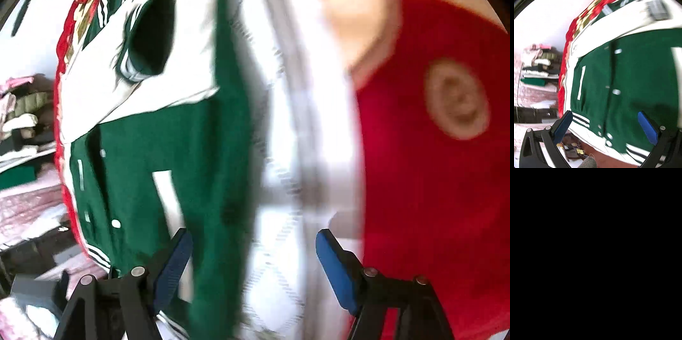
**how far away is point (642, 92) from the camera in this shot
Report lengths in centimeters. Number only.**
13.3

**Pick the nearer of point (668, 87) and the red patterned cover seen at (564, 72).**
point (668, 87)

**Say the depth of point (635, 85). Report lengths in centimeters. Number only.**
14.7

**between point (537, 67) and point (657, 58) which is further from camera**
point (537, 67)

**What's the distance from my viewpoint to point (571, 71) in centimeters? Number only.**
46.3

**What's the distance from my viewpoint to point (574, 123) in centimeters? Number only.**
38.6

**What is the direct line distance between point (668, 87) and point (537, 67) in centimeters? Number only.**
182.3

